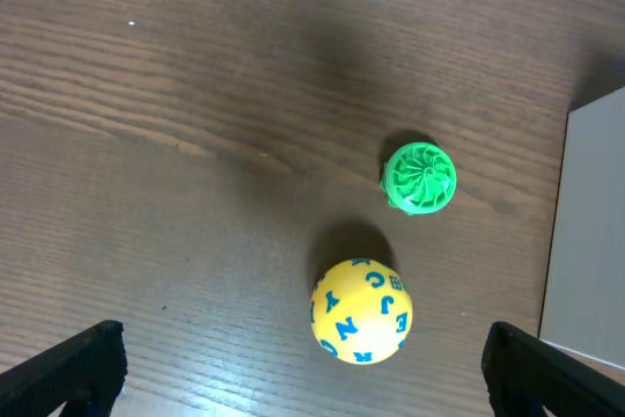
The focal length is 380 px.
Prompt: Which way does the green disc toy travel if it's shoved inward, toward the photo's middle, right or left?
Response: left

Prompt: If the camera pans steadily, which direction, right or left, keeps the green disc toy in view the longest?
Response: right

